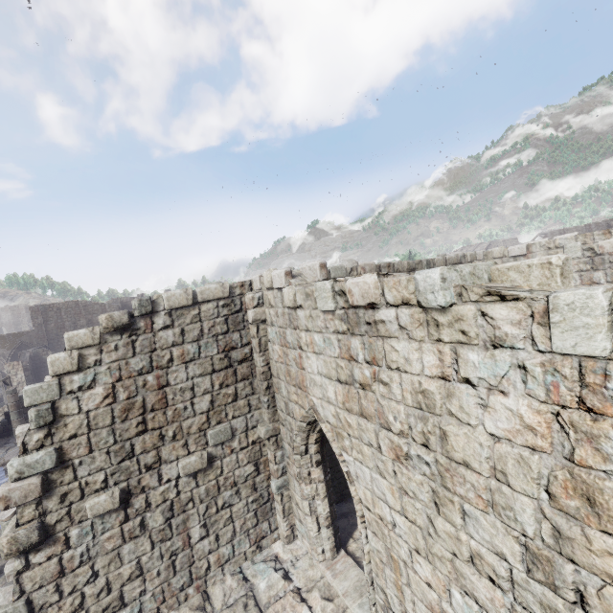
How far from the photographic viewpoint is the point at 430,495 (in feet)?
12.1

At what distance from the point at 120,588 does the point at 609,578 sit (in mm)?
8194

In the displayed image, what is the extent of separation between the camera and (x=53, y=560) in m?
5.76

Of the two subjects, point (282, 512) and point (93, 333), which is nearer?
point (93, 333)

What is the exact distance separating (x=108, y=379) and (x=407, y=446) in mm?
5790

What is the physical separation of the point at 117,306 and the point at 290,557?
53.1 m

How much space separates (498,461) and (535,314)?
55.8 inches

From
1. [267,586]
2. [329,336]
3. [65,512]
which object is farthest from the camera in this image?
[267,586]

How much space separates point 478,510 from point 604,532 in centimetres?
110

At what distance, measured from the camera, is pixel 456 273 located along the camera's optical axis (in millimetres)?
3010

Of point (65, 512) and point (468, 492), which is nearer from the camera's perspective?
point (468, 492)

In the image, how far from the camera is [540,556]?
2.67 metres

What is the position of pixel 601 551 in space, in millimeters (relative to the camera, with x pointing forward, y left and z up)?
(2252, -2171, -1798)

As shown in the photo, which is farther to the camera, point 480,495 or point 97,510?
point 97,510

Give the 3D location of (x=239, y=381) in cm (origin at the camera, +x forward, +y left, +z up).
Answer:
(749, 163, -184)

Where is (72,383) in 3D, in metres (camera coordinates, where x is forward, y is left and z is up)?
(5.95, 4.54, -1.50)

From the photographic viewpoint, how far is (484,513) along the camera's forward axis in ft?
10.1

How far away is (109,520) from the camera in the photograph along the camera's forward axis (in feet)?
20.4

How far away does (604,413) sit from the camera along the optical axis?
2.13 meters

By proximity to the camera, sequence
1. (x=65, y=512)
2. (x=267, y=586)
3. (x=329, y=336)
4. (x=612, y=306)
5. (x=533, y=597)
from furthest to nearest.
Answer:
1. (x=267, y=586)
2. (x=65, y=512)
3. (x=329, y=336)
4. (x=533, y=597)
5. (x=612, y=306)

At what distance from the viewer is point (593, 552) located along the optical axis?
230 cm

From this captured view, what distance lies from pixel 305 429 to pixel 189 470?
291 centimetres

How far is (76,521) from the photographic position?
19.5ft
